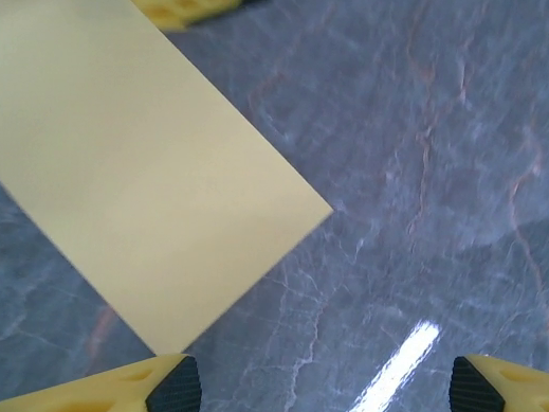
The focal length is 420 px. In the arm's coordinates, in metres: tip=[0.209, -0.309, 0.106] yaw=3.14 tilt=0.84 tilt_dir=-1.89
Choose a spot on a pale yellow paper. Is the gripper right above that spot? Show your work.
Pale yellow paper: at (145, 176)
Where the gripper would land: (255, 369)
Gap right in the image ≈ -0.054 m
Gap up in the image ≈ 0.084 m
Image right, in the arm's axes = (cos(yaw), sin(yaw)) = (cos(3.14), sin(3.14)) = (-1.000, 0.002)
Image up, in the arm's axes = (-sin(yaw), cos(yaw)) = (-0.002, -1.000)
Move = gap right · image right + gap up · image up = -0.054 · (-1.000, 0.002) + 0.084 · (-0.002, -1.000) = (0.054, -0.084) m
Goal = tip + move = (0.209, -0.309) + (0.054, -0.084) = (0.263, -0.393) m
Distance to move = √(0.054² + (-0.084)²) = 0.100 m
Lined up (within 0.02 m)? 0.100 ≥ 0.02, so no
